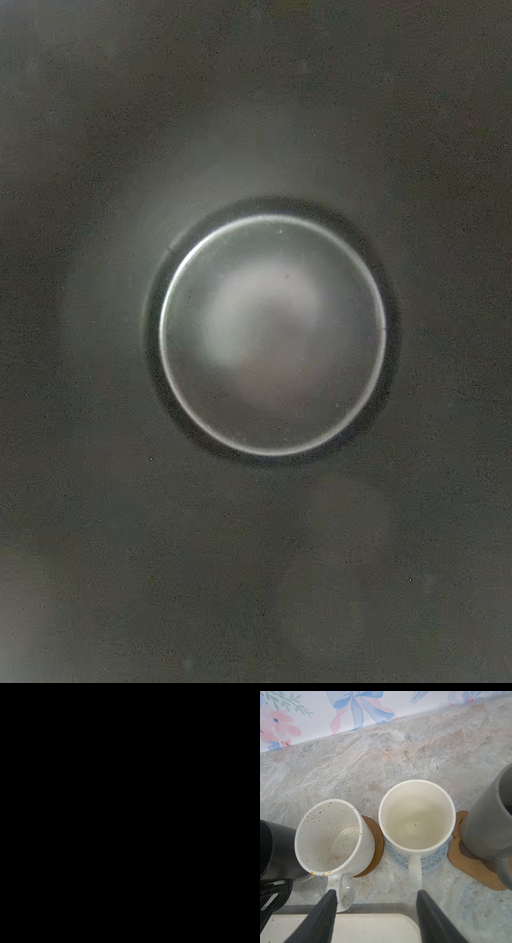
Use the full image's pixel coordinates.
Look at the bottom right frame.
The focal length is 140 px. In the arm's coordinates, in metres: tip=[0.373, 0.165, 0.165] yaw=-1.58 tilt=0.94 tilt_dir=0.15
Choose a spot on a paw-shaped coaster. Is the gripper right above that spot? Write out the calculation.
Paw-shaped coaster: at (475, 865)
Spot straight below the gripper: (395, 893)
Error right in the picture: about 0.125 m
Error up in the picture: about 0.035 m
Picture right, in the arm's axes = (cos(yaw), sin(yaw)) = (cos(-1.58), sin(-1.58)) = (-0.009, -1.000)
Picture up, in the arm's axes = (-sin(yaw), cos(yaw)) = (1.000, -0.009)
Move = error right * picture right + error up * picture up = 0.125 * (-0.009, -1.000) + 0.035 * (1.000, -0.009) = (0.034, -0.125) m
New position = tip + move = (0.373, 0.165) + (0.034, -0.125) = (0.407, 0.040) m
Length of the move = sqrt(0.034^2 + (-0.125)^2) = 0.130 m
Lined up (within 0.02 m)? 0.130 >= 0.02, so no
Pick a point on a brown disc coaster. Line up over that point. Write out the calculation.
Brown disc coaster: at (377, 844)
Spot straight below the gripper: (395, 893)
Error right in the picture: about -0.024 m
Error up in the picture: about 0.075 m
Picture right, in the arm's axes = (cos(yaw), sin(yaw)) = (cos(-1.58), sin(-1.58)) = (-0.009, -1.000)
Picture up, in the arm's axes = (-sin(yaw), cos(yaw)) = (1.000, -0.009)
Move = error right * picture right + error up * picture up = -0.024 * (-0.009, -1.000) + 0.075 * (1.000, -0.009) = (0.075, 0.023) m
New position = tip + move = (0.373, 0.165) + (0.075, 0.023) = (0.448, 0.188) m
Length of the move = sqrt(0.075^2 + 0.023^2) = 0.078 m
Lined up to begin with (within 0.02 m)? 0.078 >= 0.02, so no
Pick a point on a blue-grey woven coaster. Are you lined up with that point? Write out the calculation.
Blue-grey woven coaster: at (436, 859)
Spot straight below the gripper: (395, 893)
Error right in the picture: about 0.071 m
Error up in the picture: about 0.047 m
Picture right, in the arm's axes = (cos(yaw), sin(yaw)) = (cos(-1.58), sin(-1.58)) = (-0.009, -1.000)
Picture up, in the arm's axes = (-sin(yaw), cos(yaw)) = (1.000, -0.009)
Move = error right * picture right + error up * picture up = 0.071 * (-0.009, -1.000) + 0.047 * (1.000, -0.009) = (0.046, -0.071) m
New position = tip + move = (0.373, 0.165) + (0.046, -0.071) = (0.419, 0.094) m
Length of the move = sqrt(0.046^2 + (-0.071)^2) = 0.085 m
Lined up (within 0.02 m)? 0.085 >= 0.02, so no
